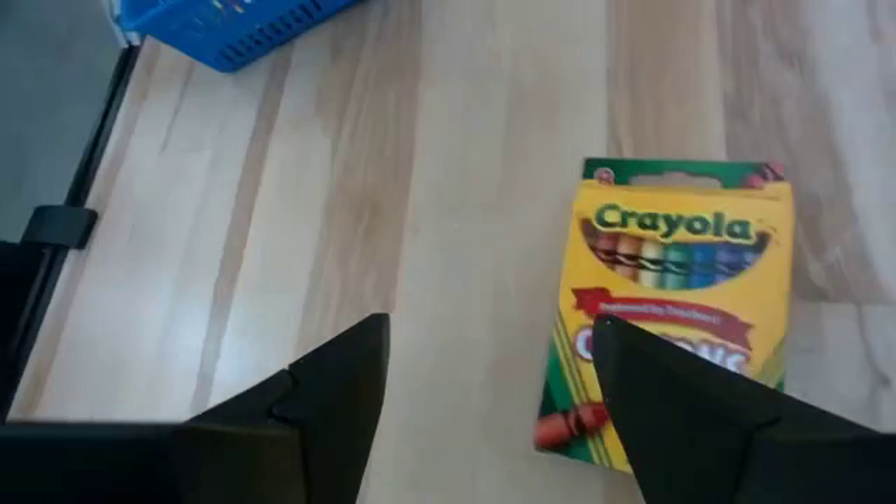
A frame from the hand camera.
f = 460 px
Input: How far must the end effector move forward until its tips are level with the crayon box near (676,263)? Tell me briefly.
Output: 1.8 inches more.
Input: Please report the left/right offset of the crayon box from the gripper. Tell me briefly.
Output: It comes to 2.6 inches to the right.
